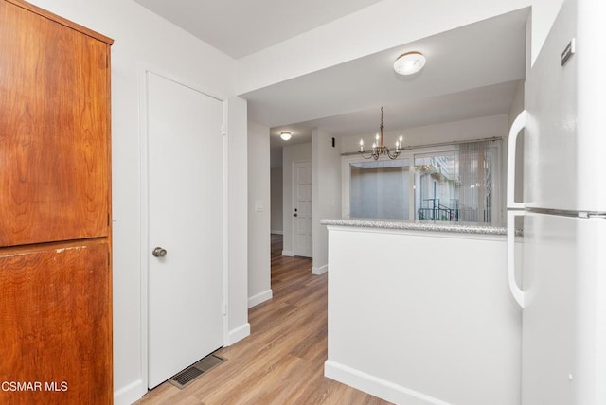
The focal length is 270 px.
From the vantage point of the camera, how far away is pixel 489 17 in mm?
1418

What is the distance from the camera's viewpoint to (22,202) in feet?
3.42

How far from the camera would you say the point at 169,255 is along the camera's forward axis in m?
1.95

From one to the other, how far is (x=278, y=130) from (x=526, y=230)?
166 inches

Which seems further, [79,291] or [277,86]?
[277,86]

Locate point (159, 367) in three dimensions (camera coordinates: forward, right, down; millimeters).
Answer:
(1888, -997, 1148)

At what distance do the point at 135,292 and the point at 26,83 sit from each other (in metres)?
1.27

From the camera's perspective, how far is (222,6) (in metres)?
1.80

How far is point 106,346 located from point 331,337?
4.50 ft

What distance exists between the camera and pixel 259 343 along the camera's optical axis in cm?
246

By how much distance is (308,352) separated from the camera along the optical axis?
2.33 meters

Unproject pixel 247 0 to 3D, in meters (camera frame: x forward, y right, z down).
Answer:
(1.74, -0.35, -1.30)

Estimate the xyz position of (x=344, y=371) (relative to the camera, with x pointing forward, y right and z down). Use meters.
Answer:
(1.92, 0.29, 1.19)

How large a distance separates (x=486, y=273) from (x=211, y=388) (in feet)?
6.17

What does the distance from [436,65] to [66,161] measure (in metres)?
2.24

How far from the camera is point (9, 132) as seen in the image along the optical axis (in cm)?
101

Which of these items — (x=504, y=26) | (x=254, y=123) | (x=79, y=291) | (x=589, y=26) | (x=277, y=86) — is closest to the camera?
(x=589, y=26)

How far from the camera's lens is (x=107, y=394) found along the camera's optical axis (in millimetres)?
1278

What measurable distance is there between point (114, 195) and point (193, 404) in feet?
4.56

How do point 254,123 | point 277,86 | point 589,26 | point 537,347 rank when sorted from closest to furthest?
point 589,26
point 537,347
point 277,86
point 254,123

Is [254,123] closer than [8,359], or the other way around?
[8,359]

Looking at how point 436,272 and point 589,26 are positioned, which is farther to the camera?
point 436,272

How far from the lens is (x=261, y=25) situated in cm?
199
